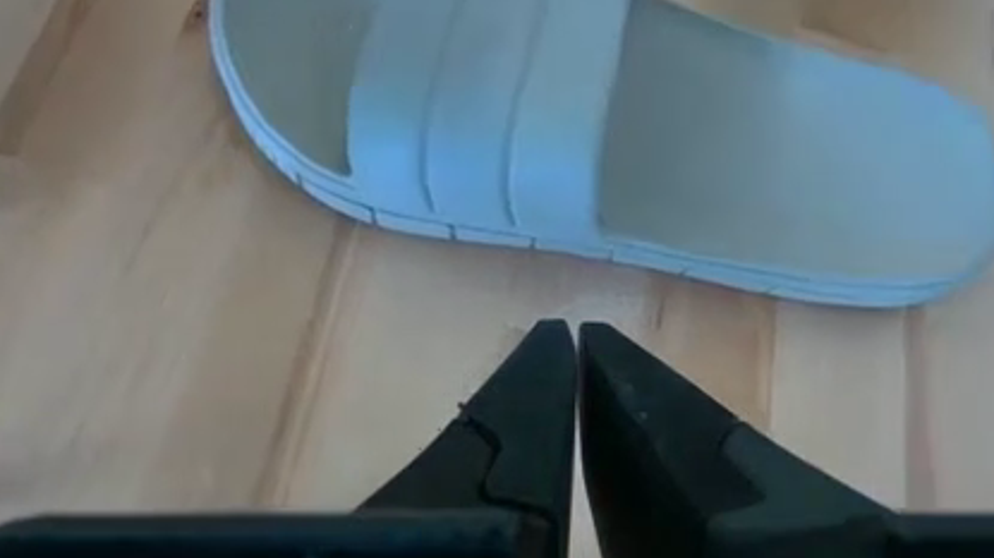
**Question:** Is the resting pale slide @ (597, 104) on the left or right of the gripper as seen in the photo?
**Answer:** right

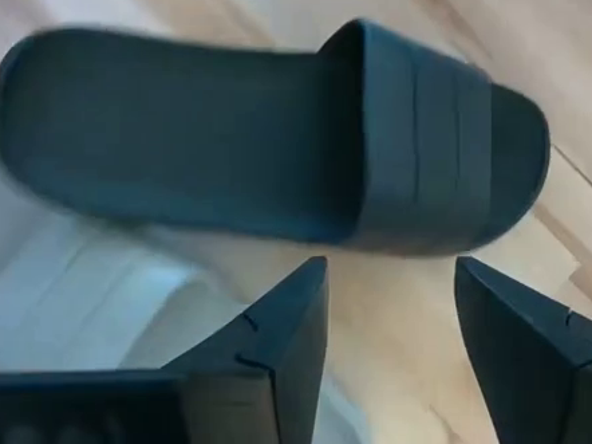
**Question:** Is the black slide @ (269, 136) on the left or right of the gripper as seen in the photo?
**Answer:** left

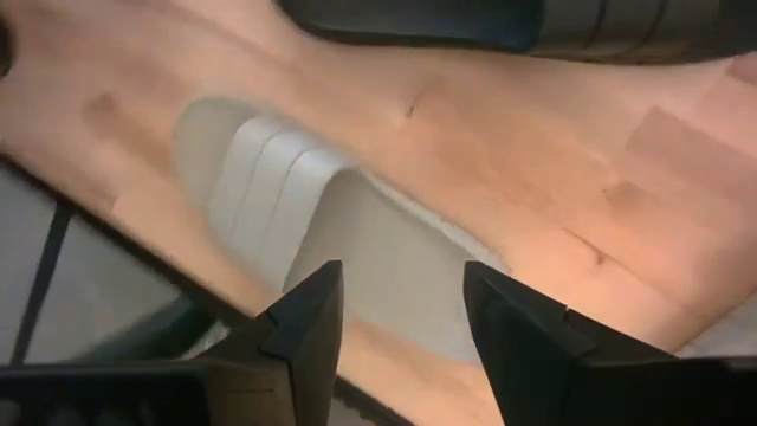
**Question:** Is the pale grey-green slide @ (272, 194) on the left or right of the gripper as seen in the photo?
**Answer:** left

